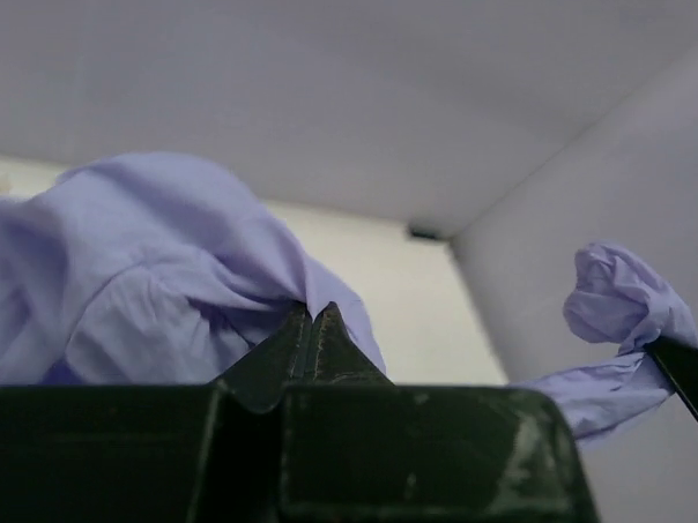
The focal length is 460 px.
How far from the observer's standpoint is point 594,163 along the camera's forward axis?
85.1 cm

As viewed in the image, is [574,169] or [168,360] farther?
[574,169]

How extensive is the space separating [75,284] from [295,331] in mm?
80

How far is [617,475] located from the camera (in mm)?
778

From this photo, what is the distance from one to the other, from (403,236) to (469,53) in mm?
431

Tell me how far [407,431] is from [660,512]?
0.932m

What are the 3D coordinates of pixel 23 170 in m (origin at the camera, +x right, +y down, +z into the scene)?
(-0.424, -0.119, 0.570)

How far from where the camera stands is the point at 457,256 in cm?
109.3

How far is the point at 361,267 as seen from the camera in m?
0.851

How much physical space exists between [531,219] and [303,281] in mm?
903

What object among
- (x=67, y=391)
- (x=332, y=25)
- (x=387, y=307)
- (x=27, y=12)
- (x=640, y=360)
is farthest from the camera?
(x=387, y=307)

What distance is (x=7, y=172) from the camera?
0.561 metres

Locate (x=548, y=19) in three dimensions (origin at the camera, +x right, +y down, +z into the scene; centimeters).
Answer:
(26.4, -32.2, 60.4)

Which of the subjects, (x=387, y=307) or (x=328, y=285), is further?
(x=387, y=307)

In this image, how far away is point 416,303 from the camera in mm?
882

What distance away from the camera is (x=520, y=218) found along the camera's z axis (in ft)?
3.180

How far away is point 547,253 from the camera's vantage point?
3.001 ft

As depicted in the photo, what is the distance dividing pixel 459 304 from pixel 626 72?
503 mm

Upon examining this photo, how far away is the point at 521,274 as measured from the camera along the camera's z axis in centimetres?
95.6

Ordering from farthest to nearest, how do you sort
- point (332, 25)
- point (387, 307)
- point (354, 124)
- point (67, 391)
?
1. point (387, 307)
2. point (354, 124)
3. point (332, 25)
4. point (67, 391)

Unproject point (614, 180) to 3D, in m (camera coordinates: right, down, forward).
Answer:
(0.475, -0.145, 0.822)

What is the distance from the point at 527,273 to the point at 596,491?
1.345 feet

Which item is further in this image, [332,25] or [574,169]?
[574,169]
